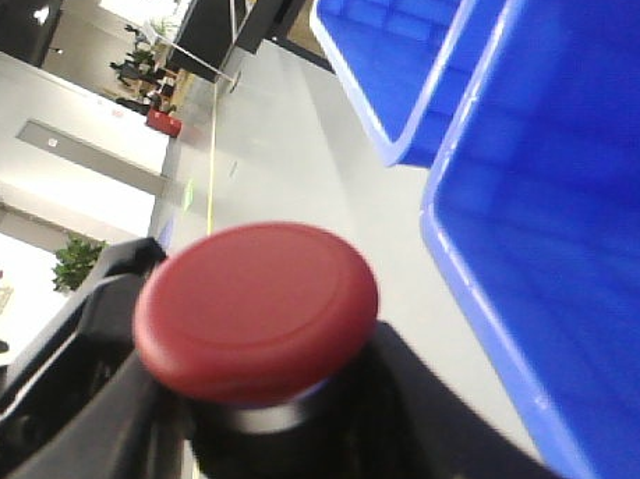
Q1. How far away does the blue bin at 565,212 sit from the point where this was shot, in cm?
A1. 33.7 cm

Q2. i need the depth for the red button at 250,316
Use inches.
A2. 3.7 in

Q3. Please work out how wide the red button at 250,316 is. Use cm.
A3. 3.3 cm

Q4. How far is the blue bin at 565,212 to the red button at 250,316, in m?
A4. 0.287 m

